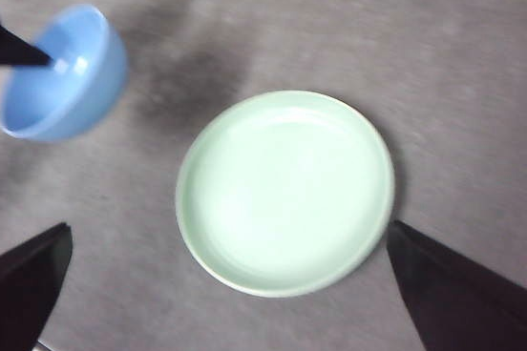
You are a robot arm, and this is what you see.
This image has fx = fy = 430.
> Is the gripper more to the left than the green plate at <287, 189> is? Reply YES or NO.
YES
> Tell me the gap between the fingertips and the blue bowl at <65, 77>.
379 mm
> How far away from the viewer does the green plate at <287, 189> sit?
411 mm
